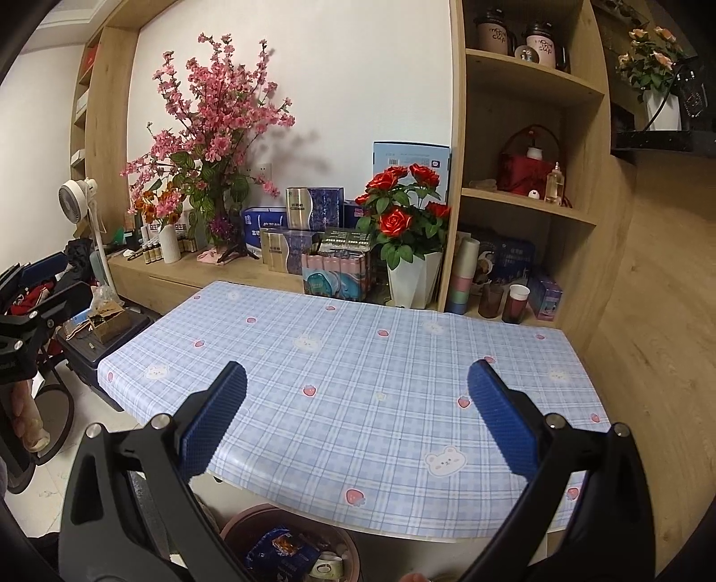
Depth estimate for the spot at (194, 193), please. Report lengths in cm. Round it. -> 106 cm
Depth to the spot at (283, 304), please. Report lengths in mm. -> 796 mm
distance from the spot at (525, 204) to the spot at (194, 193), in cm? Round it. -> 129 cm
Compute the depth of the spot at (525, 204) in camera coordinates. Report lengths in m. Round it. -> 0.57 m
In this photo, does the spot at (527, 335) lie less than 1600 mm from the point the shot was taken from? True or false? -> true
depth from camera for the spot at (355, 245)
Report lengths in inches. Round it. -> 36 in
